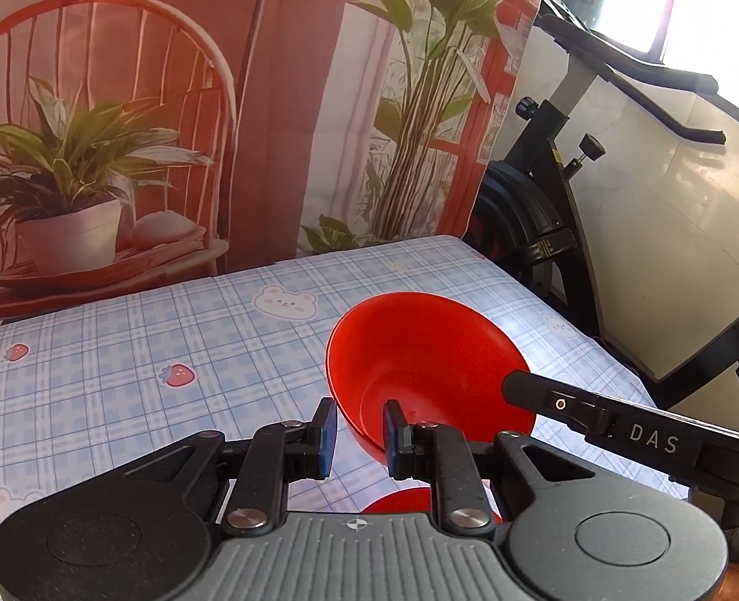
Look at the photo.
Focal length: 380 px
- quick q: point (454, 393) farther from cam than point (220, 7)?
- no
- What depth would a depth sensor at the camera report for point (242, 277)? Answer in a sentence.
- The range from the camera to point (242, 277) is 0.416 meters.
- I'd like to know which is nearer the camera: point (205, 45) or point (372, 415). Answer in a sentence.
- Comparing how far point (205, 45) and point (372, 415) are from the camera, the nearer is point (372, 415).
- What's the distance from my viewpoint to point (207, 182)? Answer in a sentence.
- The distance between the camera and point (207, 182) comes out to 0.439 meters.
- What's the range from the camera to point (187, 398)? Answer in a sentence.
- Relative to the camera, point (187, 398) sits at a depth of 0.274 meters.
